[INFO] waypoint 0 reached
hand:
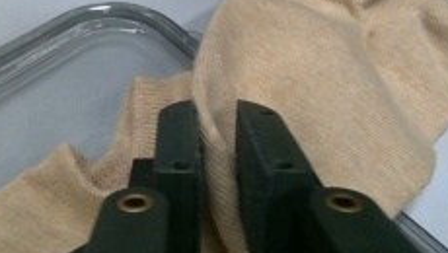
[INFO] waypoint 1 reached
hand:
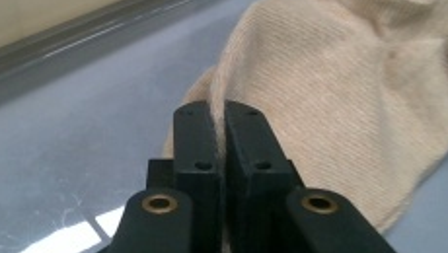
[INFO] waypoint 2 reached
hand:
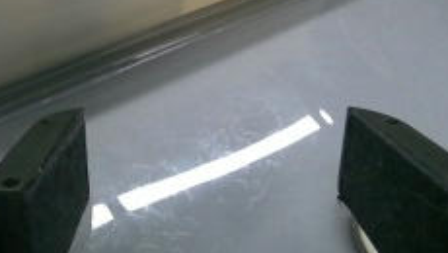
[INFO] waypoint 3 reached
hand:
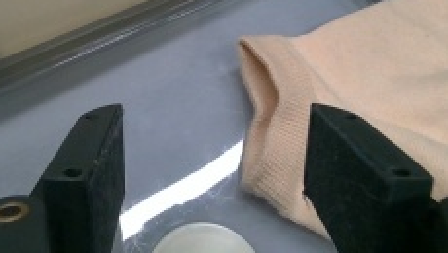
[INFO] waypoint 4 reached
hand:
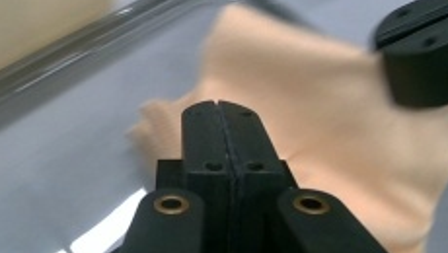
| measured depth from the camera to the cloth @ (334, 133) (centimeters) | 13 |
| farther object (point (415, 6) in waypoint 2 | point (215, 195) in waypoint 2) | point (415, 6) in waypoint 2 |
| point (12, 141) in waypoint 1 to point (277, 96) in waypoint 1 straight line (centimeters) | 9 |
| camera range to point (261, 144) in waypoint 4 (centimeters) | 8 |
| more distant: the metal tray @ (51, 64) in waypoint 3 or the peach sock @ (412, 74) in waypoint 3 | peach sock |
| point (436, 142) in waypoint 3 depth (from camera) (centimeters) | 15 |
